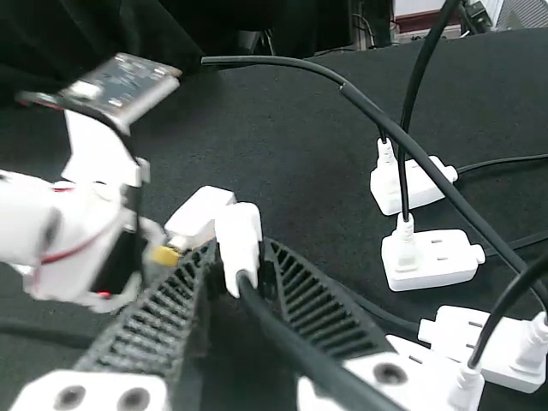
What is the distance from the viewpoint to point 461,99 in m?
0.32

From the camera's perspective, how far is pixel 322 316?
0.10m

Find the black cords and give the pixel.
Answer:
(342,86)

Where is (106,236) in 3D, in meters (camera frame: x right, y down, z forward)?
(-0.075, 0.017, 0.179)

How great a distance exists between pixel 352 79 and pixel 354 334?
31.8 centimetres

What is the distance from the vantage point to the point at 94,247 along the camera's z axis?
17.8 cm

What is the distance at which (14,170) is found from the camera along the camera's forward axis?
40.3cm

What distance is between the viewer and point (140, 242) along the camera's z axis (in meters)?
0.20

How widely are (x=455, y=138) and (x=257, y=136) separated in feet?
0.53

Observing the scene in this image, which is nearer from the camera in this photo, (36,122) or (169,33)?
(169,33)

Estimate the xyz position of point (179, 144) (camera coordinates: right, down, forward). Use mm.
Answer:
(-85, -52, 368)

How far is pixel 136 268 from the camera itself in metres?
0.20

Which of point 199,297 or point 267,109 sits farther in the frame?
point 267,109

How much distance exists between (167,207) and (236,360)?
14.2 cm

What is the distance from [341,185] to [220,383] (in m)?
0.16

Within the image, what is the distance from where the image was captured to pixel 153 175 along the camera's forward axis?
350mm

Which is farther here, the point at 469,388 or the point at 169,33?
the point at 169,33

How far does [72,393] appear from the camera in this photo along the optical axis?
0.07 metres
